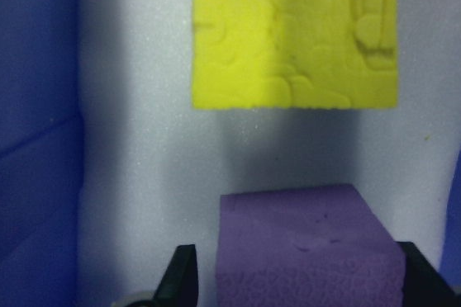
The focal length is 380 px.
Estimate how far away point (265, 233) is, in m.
0.14
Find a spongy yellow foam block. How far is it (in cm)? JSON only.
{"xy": [295, 4], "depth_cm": 9.9}
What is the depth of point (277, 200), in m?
0.16
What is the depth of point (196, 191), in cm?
17.1
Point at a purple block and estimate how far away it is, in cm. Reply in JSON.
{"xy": [304, 252], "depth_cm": 12.5}
